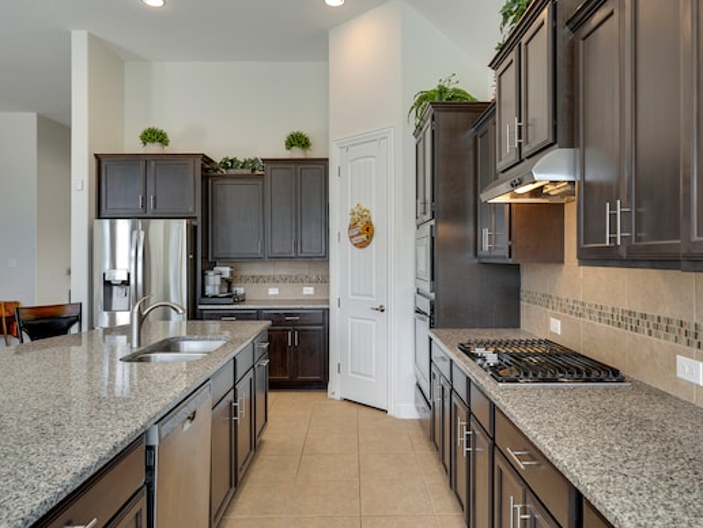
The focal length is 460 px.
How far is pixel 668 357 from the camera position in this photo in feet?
5.41

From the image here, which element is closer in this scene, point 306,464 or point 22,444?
point 22,444

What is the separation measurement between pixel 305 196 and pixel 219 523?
130 inches

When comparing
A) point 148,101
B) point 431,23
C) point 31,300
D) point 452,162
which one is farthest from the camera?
point 31,300

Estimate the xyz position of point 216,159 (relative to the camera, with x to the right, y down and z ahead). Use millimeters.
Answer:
(-1577, -1224, 5452)

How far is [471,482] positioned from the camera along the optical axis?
2.12m

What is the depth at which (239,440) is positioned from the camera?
260 centimetres

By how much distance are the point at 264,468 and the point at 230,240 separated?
2.68 meters

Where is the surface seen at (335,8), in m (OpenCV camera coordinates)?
(-0.15, -2.35, 4.21)

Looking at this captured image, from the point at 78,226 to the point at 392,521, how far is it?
4010 mm

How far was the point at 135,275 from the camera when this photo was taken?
4485 millimetres

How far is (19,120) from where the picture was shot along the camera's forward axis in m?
7.36

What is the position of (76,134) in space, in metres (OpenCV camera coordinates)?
(-2.70, -1.28, 4.60)

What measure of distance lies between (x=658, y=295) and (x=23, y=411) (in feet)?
7.18

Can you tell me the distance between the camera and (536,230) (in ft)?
8.10

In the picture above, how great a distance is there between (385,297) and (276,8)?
282 centimetres

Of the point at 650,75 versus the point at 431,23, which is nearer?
the point at 650,75

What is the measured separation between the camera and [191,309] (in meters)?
4.68

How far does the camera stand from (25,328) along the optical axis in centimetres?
296

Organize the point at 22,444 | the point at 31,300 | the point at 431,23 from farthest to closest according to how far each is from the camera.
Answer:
the point at 31,300, the point at 431,23, the point at 22,444

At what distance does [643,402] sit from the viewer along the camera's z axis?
1562 millimetres

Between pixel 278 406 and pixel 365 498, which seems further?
pixel 278 406

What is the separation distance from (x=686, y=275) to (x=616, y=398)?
0.49 metres
